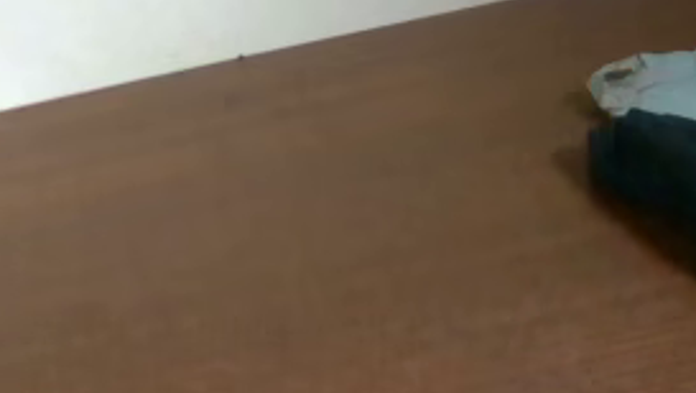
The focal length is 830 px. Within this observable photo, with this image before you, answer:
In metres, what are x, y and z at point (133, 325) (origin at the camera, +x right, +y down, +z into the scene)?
(-0.096, 0.058, 0.362)

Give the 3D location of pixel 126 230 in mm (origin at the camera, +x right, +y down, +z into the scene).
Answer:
(-117, 18, 429)

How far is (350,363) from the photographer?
0.34 m

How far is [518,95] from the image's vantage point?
52.5 centimetres

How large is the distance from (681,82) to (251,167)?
236 millimetres

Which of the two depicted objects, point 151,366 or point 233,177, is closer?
point 151,366

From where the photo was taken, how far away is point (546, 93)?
52.5 centimetres

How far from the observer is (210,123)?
1.729ft

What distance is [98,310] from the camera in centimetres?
37.3

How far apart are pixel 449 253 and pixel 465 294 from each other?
1.20 inches

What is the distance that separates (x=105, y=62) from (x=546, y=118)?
0.30m

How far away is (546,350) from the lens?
338mm

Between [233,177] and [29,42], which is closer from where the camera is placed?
[233,177]

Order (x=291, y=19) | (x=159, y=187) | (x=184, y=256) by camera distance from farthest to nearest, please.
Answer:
(x=291, y=19)
(x=159, y=187)
(x=184, y=256)

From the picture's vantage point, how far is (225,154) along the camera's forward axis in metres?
0.49

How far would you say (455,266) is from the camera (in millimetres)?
387

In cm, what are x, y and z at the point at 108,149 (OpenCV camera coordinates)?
(-15.0, -3.1, 50.8)

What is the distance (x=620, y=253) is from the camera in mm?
388

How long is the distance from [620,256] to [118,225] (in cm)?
24.3

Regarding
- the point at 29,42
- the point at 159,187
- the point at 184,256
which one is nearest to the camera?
the point at 184,256

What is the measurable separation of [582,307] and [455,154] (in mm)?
137

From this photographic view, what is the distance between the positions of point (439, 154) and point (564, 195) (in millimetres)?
73

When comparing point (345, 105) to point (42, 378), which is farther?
point (345, 105)
